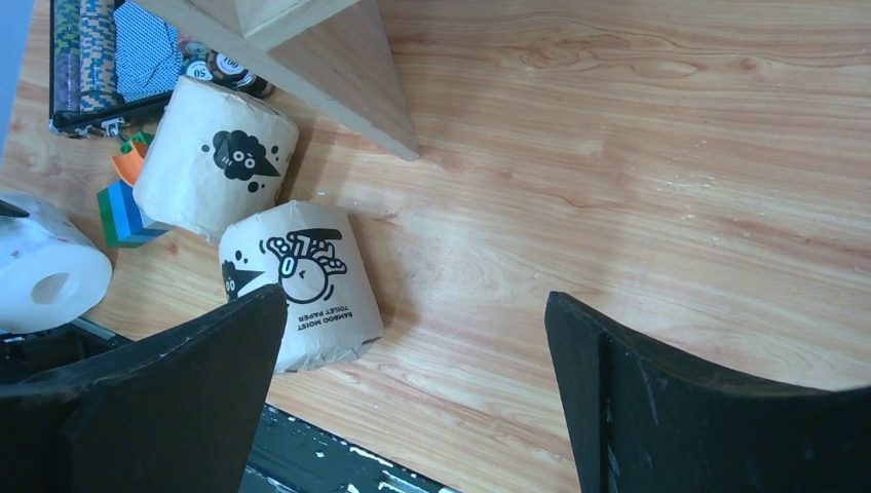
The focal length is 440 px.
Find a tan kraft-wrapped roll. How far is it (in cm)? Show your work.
Pixel: (210, 180)
Edge pixels: (189, 229), (244, 94)
Span in pixels = √((244 − 189)² + (229 − 94)²) = 146 px
Real span ≈ 11.7 cm
Distance from the camera = focal length × real span ÷ span in pixels = 440 × 11.7 ÷ 146 = 35.3 cm
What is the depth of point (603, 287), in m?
0.332
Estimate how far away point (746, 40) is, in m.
0.309
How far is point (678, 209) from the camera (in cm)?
31.8
